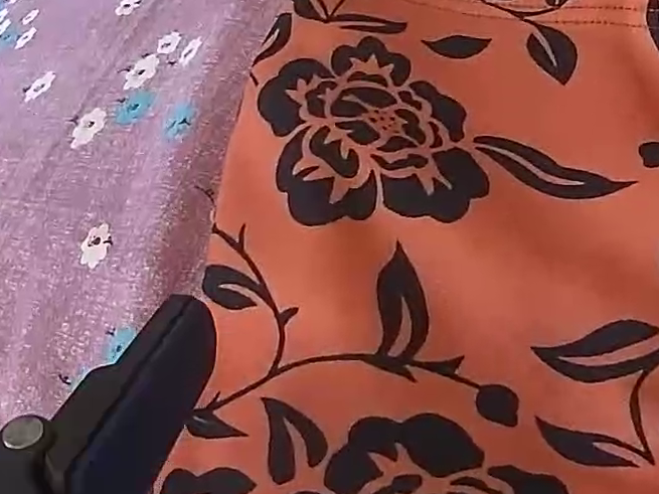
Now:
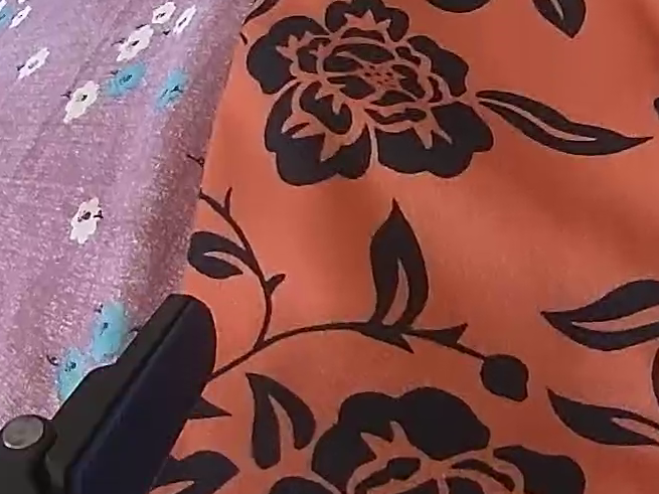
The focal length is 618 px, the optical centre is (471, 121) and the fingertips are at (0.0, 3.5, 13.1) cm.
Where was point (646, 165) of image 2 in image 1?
[630, 209]
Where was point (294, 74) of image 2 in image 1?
[303, 118]
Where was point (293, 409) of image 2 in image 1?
[306, 431]
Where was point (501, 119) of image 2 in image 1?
[497, 164]
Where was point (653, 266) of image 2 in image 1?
[633, 305]
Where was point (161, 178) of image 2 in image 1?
[171, 208]
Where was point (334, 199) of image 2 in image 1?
[343, 240]
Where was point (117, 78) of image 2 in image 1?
[124, 106]
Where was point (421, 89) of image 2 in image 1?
[422, 134]
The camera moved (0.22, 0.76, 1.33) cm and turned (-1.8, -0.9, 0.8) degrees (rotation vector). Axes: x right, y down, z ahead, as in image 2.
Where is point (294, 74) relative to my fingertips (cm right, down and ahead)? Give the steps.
Match in image 1: (303, 118)
Lens distortion: small
Corrected for the turn = (303, 118) rotated by (1.8, 0.9, -0.8) degrees = (313, 101)
Parallax in y = 101 - 74 = 27 px
Pixels from centre = 101 - 121 = -20 px
Depth = (focal length * move down - pixels from centre * move ahead) / parallax = (618 * 0.76 - (-20) * 1.33) / 27 = (469.68 - (-26.6)) / 27 = 496.28 / 27 = 18.4 cm
Right of the camera = (x - centre x) * depth / focal length = (294 - 471) * 18.4 / 618 = -5.3 cm
Down from the camera = (y - centre y) * depth / focal length = (74 - 121) * 18.4 / 618 = -1.4 cm
Offset = (right, down, depth) - fingertips = (-5.3, -1.4, 18.4) - (0.0, 3.5, 13.1) = (-5.3, -4.9, 5.3) cm
Is that point where the fingertips would close? no
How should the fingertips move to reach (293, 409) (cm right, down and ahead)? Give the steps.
Match in image 1: (306, 431)
Lens distortion: noticeable, but triangulation still works here
Corrected for the turn = (306, 431) rotated by (1.8, 0.9, -0.8) degrees = (323, 408)
Parallax in x = 323 - 293 = 30 px
Pixels from centre = 323 - 471 = -148 px
Depth = (focal length * move right - pixels from centre * move ahead) / parallax = (618 * 0.22 - (-148) * 1.33) / 30 = (135.96 - (-196.84)) / 30 = 332.8 / 30 = 11.1 cm
Right of the camera: about -3.6 cm
Down from the camera: about 5.8 cm
Offset = (right, down, depth) - fingertips = (-3.6, 5.8, 11.1) - (0.0, 3.5, 13.1) = (-3.6, 2.3, -2.0) cm
Is that point where the fingertips would close? maybe
